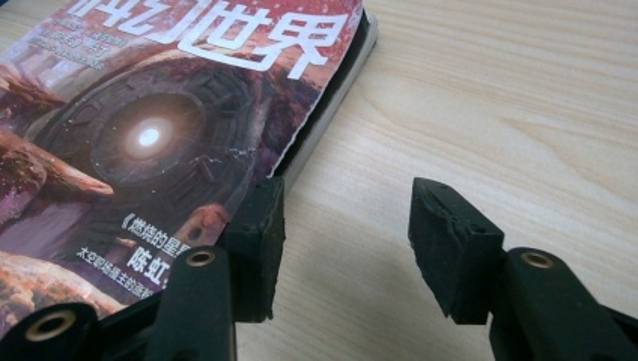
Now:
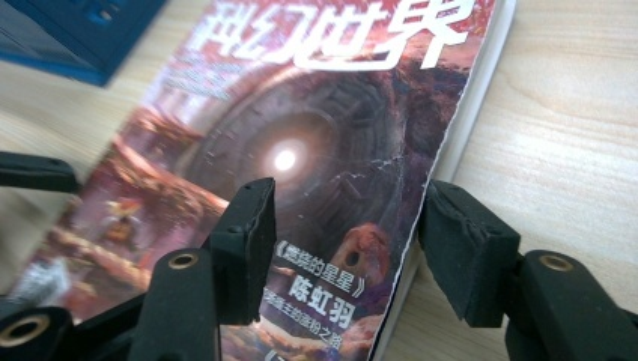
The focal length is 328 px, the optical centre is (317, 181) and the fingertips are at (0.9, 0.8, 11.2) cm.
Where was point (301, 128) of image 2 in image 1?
[171, 109]
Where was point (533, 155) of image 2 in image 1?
[368, 155]
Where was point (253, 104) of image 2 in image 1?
[127, 78]
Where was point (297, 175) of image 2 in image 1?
[157, 152]
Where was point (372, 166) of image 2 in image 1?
[229, 153]
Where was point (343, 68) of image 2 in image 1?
[223, 60]
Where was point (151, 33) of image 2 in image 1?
out of view
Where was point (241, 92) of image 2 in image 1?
[117, 64]
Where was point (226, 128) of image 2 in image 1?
[93, 98]
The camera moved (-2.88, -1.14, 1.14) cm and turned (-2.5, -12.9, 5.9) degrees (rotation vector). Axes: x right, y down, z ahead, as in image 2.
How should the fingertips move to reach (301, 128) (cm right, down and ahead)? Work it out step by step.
In image 1: (171, 109)
Lens distortion: small
Corrected for the turn = (171, 109) rotated by (2.5, 12.9, -5.9) degrees = (245, 110)
Disparity in x = 245 - 301 = -56 px
Pixels from centre = 245 - 317 = -72 px
Depth = (focal length * move right - pixels from centre * move ahead) / disparity = (328 * (-2.88) - (-72) * 1.14) / (-56) = (-944.64 - (-82.08)) / (-56) = -862.56 / (-56) = 15.4 cm
Right of the camera = (x - centre x) * depth / focal length = (301 - 317) * 15.4 / 328 = -0.8 cm
Down from the camera = (y - centre y) * depth / focal length = (128 - 181) * 15.4 / 328 = -2.5 cm
From the fingertips = (right, down, depth) - fingertips = (-0.8, -2.5, 15.4) - (0.9, 0.8, 11.2) = (-1.7, -3.3, 4.2) cm
If I closed now, would that point be between the fingertips? no
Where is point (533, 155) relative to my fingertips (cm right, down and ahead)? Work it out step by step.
In image 1: (368, 155)
Lens distortion: small
Corrected for the turn = (368, 155) rotated by (2.5, 12.9, -5.9) degrees = (444, 129)
Disparity in x = 444 - 533 = -89 px
Pixels from centre = 444 - 317 = 127 px
Depth = (focal length * move right - pixels from centre * move ahead) / disparity = (328 * (-2.88) - 127 * 1.14) / (-89) = (-944.64 - 144.78) / (-89) = -1089.42 / (-89) = 12.2 cm
Right of the camera = (x - centre x) * depth / focal length = (533 - 317) * 12.2 / 328 = 8.0 cm
Down from the camera = (y - centre y) * depth / focal length = (155 - 181) * 12.2 / 328 = -1.0 cm
From the fingertips = (right, down, depth) - fingertips = (8.0, -1.0, 12.2) - (0.9, 0.8, 11.2) = (7.1, -1.8, 1.0) cm
If I closed now, would that point be between the fingertips? no
